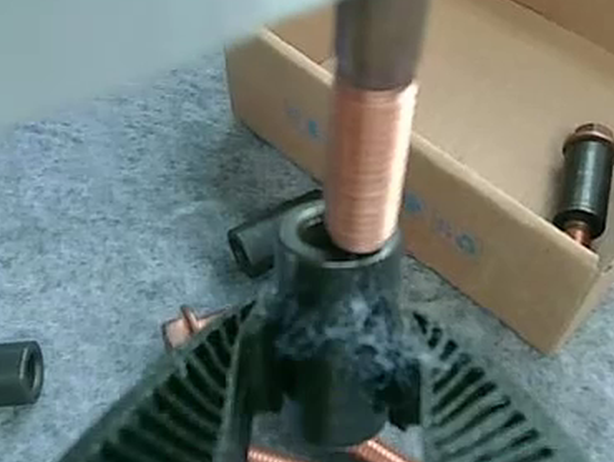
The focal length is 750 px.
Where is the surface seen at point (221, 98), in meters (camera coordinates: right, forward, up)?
(-0.035, 0.310, 0.054)

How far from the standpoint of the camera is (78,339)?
242mm

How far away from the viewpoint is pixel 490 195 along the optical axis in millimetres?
206

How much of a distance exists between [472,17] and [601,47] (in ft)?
0.201

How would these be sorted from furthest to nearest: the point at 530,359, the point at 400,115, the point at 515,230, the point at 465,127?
the point at 465,127, the point at 530,359, the point at 515,230, the point at 400,115

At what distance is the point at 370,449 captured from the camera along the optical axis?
210mm

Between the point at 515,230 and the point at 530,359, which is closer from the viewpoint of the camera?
the point at 515,230

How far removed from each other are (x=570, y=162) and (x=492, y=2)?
115 millimetres

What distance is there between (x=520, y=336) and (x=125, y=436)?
169 mm

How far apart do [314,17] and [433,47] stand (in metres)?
0.064

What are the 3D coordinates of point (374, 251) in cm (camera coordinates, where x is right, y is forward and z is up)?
(0.9, 10.2, -0.3)

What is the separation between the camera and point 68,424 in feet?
0.740

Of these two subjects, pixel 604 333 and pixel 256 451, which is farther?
pixel 604 333

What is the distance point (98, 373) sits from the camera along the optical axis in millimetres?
235

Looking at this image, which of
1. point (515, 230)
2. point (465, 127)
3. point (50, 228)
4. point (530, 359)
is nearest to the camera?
point (515, 230)

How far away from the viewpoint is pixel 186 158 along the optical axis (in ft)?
0.949

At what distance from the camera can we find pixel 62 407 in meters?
0.228

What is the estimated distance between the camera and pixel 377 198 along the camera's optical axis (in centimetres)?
9.4

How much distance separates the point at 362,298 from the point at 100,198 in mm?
193

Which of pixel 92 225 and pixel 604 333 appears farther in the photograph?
pixel 92 225

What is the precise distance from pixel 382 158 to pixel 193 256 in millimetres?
180

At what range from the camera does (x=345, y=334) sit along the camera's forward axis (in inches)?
4.12

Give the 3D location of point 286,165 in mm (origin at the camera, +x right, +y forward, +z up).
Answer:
(-8, 285, 25)
